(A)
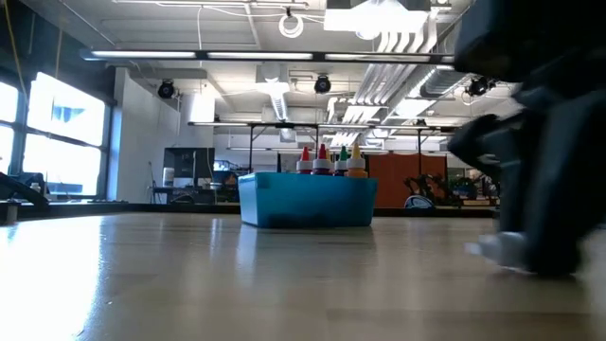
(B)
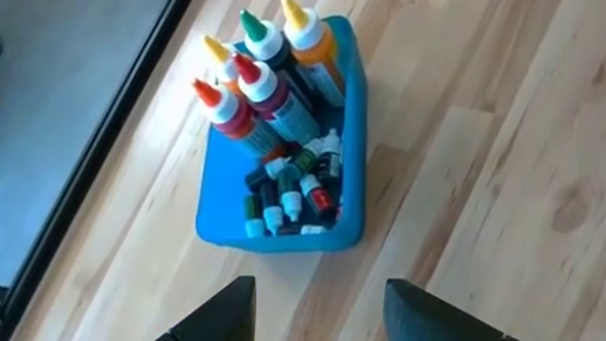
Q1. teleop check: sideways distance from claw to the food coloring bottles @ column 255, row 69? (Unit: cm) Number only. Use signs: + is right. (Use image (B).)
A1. -3.4

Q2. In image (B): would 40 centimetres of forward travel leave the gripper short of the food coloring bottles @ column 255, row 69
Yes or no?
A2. no

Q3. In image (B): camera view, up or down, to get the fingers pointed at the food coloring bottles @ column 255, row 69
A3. up

